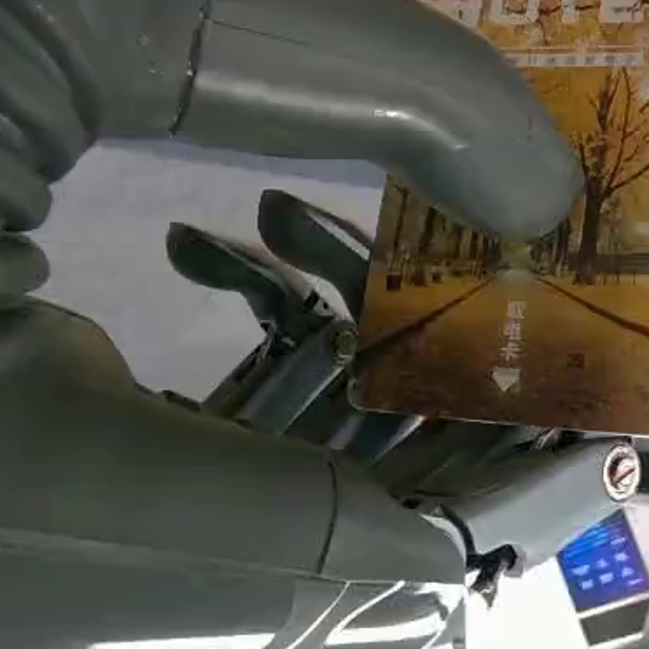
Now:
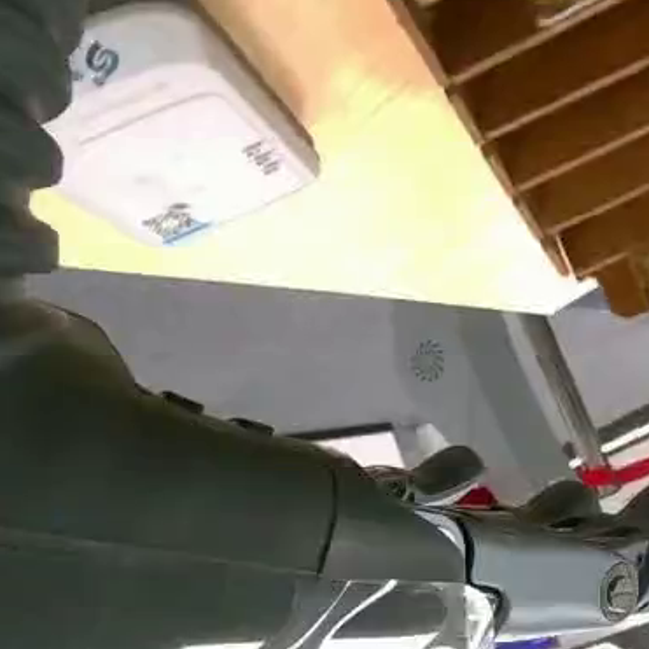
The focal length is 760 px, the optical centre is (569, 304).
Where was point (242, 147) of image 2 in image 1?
out of view
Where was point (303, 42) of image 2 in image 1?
out of view
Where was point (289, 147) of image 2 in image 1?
out of view
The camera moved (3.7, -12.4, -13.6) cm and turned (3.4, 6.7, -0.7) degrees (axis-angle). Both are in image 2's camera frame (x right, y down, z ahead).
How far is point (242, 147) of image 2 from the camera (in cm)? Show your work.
Same point in image 1: out of view, so can't triangulate
Depth ≈ 30.4 cm
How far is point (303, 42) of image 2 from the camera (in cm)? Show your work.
Same point in image 1: out of view, so can't triangulate
Depth ≈ 31.1 cm
